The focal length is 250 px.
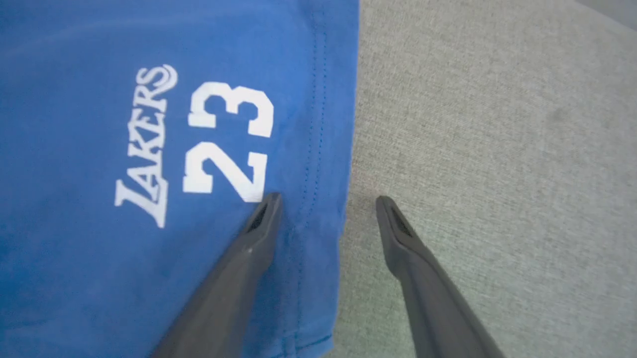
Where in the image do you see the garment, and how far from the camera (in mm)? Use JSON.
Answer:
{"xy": [150, 223], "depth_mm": 92}

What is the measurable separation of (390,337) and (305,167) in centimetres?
7.5

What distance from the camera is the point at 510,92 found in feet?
0.386

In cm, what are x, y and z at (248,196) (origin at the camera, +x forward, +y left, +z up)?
(9.7, 2.8, -0.7)

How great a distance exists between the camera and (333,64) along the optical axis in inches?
4.20

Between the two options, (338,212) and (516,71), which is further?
(516,71)

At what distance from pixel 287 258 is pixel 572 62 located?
17.9cm

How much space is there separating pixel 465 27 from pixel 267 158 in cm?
12.1

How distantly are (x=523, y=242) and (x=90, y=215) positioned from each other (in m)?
0.177

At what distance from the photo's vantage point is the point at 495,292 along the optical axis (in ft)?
0.330

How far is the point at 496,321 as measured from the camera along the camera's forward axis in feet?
0.324

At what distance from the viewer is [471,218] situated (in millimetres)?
105

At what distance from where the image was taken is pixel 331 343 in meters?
0.093

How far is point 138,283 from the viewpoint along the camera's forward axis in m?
0.090

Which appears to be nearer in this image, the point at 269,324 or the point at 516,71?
the point at 269,324

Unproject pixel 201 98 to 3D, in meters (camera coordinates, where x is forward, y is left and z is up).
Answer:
(0.099, 0.048, 0.033)

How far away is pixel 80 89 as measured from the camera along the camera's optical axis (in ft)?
0.313
